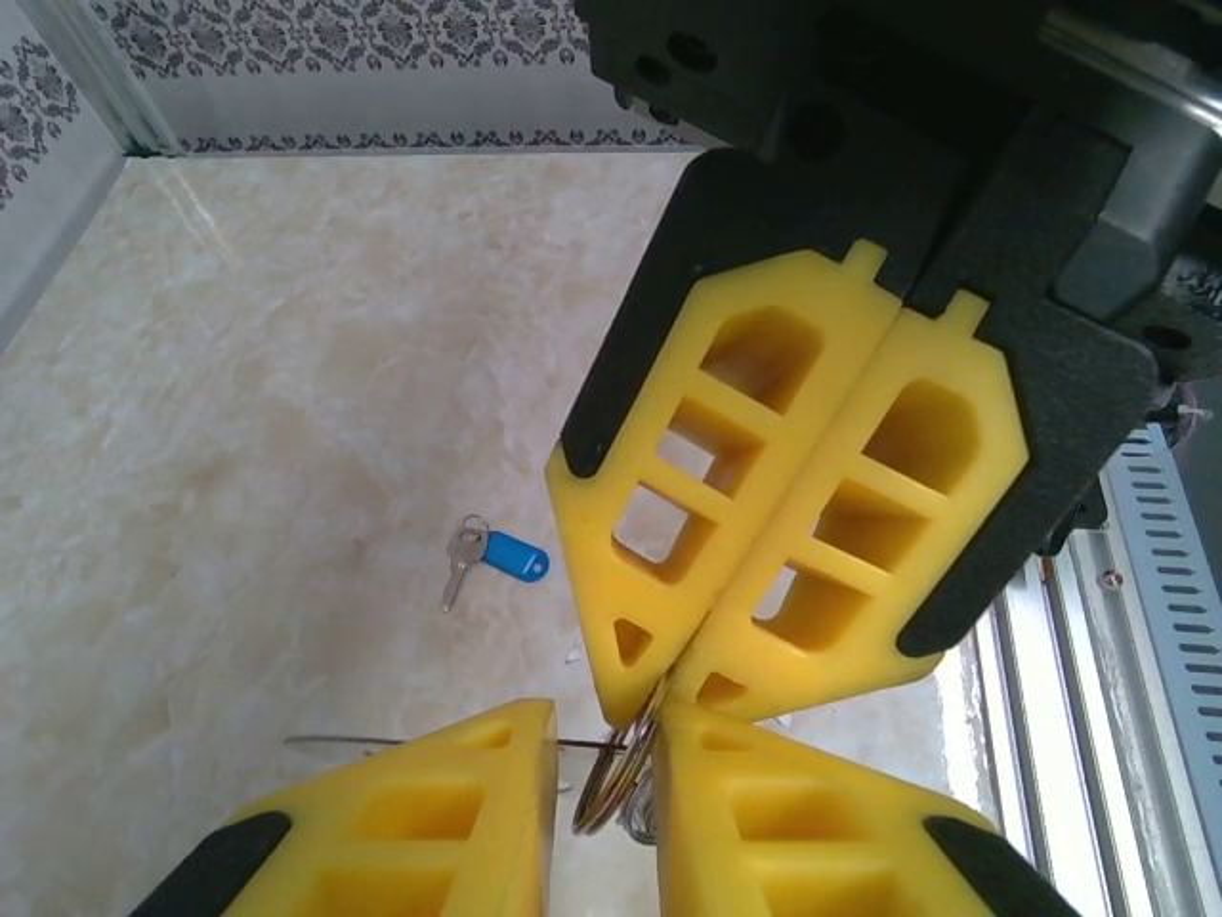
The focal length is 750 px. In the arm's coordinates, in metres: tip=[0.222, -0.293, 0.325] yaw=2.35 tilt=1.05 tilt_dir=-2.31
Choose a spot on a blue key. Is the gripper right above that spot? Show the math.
Blue key: pixel (501, 556)
Spot straight below the gripper: (662, 903)
Error right in the picture ≈ -0.090 m
Error up in the picture ≈ 0.181 m
Picture right, in the arm's axes = (cos(yaw), sin(yaw)) = (cos(2.35), sin(2.35)) = (-0.703, 0.711)
Picture up, in the arm's axes = (-sin(yaw), cos(yaw)) = (-0.711, -0.703)
Move = error right * picture right + error up * picture up = -0.090 * (-0.703, 0.711) + 0.181 * (-0.711, -0.703) = (-0.065, -0.191) m
Goal = tip + move = (0.222, -0.293) + (-0.065, -0.191) = (0.157, -0.484) m
Distance to move = sqrt((-0.065)^2 + (-0.191)^2) = 0.202 m
Lined up (within 0.02 m)? 0.202 >= 0.02, so no
